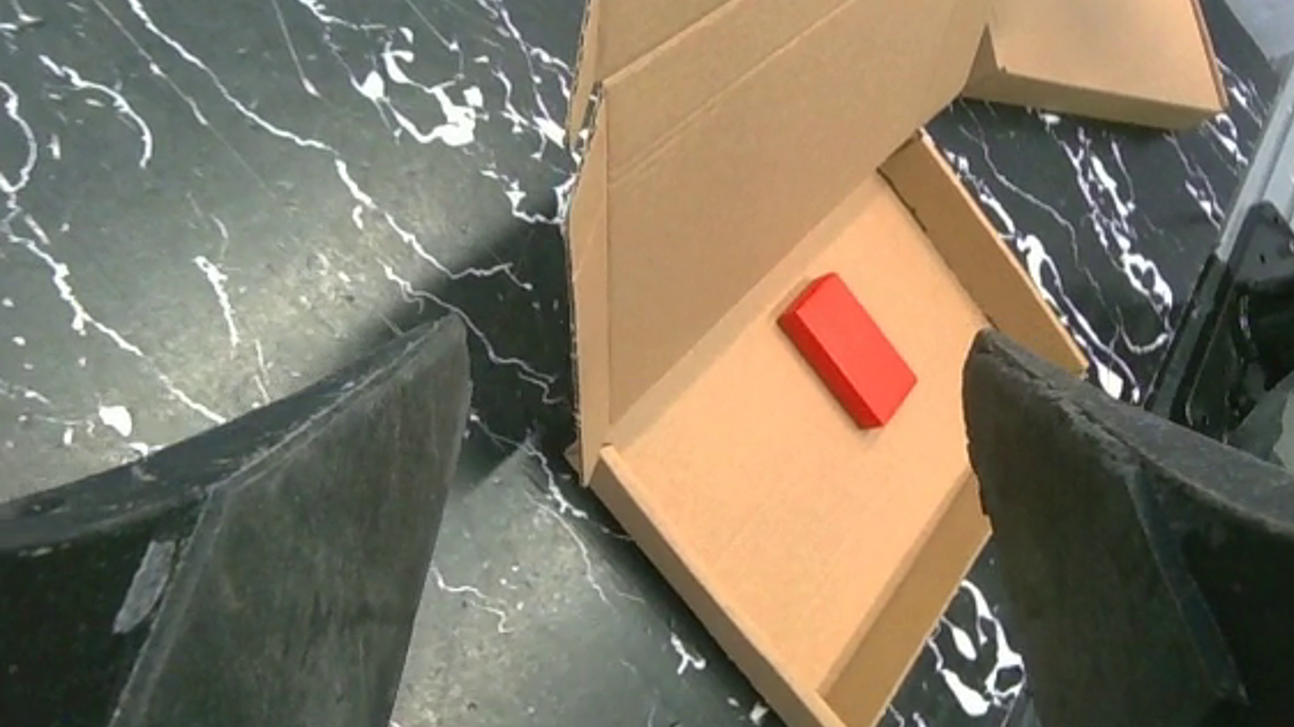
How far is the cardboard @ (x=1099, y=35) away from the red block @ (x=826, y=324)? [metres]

0.258 metres

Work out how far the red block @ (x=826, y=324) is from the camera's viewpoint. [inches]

13.8 inches

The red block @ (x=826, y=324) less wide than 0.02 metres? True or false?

False

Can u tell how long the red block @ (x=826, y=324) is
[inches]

2.4 inches

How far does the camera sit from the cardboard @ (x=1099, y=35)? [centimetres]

48.9 centimetres

